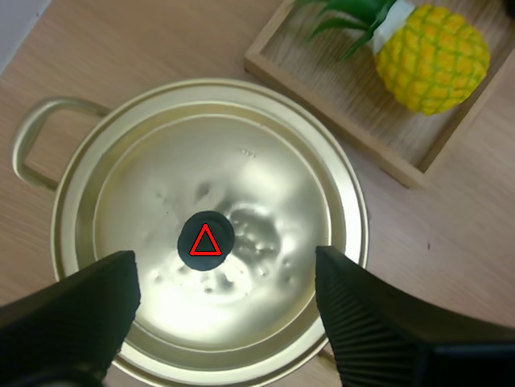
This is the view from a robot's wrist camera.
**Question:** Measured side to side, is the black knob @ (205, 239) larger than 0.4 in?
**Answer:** yes

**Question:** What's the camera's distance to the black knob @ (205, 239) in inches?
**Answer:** about 5.6 in

